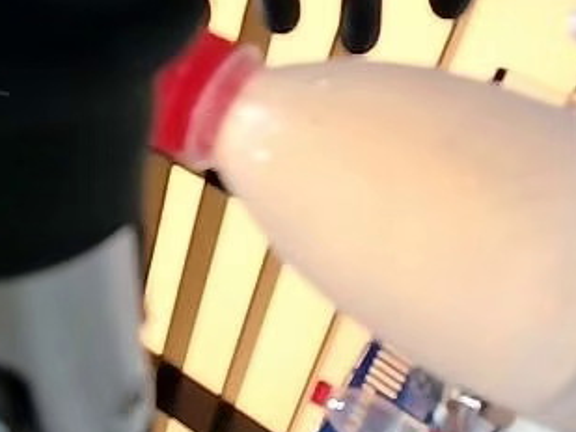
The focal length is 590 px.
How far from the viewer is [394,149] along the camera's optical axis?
0.122 metres

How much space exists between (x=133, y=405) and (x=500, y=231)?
0.076 meters

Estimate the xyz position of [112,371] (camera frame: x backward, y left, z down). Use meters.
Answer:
(-0.080, 0.023, 0.021)

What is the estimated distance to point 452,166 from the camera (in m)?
0.120

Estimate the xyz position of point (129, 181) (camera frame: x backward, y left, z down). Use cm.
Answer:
(-6.7, 1.8, -0.4)

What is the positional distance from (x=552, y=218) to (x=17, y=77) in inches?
4.03

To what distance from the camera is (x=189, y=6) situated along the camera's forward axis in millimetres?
59

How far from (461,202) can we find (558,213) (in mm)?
19

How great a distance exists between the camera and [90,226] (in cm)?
6.6

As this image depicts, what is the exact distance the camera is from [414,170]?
0.396 feet

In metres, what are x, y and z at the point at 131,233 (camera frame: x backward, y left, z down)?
(-0.072, 0.019, 0.002)

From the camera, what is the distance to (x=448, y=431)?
81.1 cm

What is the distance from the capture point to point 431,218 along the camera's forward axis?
12.1 cm

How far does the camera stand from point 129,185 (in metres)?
0.067

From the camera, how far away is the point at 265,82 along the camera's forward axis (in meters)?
0.133
